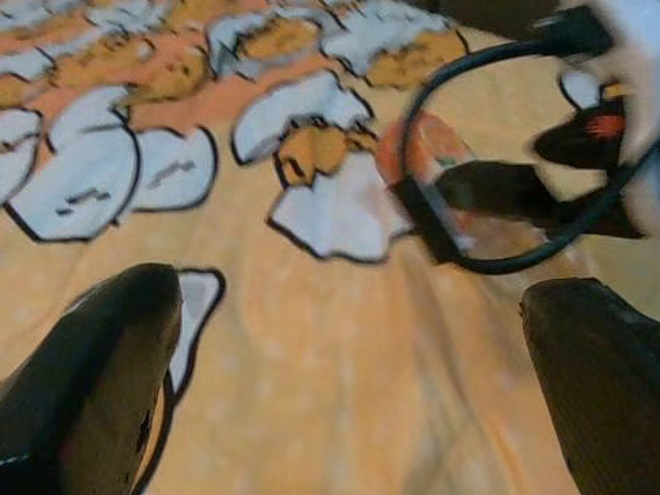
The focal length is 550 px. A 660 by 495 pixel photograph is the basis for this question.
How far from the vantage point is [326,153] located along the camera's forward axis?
426mm

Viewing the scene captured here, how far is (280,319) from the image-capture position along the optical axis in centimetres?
31.3

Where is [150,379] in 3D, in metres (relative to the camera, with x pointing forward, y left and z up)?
(0.088, 0.029, -0.021)

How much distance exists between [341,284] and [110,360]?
258mm

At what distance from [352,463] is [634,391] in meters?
0.20

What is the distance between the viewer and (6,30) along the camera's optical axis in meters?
0.80

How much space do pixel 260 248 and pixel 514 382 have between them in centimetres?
17.1

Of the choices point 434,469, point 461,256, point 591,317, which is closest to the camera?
point 591,317

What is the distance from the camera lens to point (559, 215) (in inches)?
9.39

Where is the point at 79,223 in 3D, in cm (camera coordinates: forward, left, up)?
(39.7, 18.4, 1.7)

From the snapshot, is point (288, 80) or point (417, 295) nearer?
point (417, 295)

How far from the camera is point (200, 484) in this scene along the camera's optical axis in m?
0.25

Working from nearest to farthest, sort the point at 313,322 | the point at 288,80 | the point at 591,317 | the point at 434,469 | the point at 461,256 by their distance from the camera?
the point at 591,317 → the point at 461,256 → the point at 434,469 → the point at 313,322 → the point at 288,80

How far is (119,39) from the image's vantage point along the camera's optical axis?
2.335 ft

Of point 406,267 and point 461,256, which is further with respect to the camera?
point 406,267

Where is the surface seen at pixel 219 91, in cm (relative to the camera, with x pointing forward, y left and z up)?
(53.6, 10.9, 15.3)

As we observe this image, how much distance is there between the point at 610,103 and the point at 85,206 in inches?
13.93

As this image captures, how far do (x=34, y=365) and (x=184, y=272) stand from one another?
0.926ft

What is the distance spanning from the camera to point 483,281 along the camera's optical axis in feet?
1.02

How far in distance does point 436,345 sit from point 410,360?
1.6 centimetres

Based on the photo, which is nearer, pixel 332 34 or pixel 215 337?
pixel 215 337

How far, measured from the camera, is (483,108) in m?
0.45

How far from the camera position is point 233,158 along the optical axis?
0.43 m
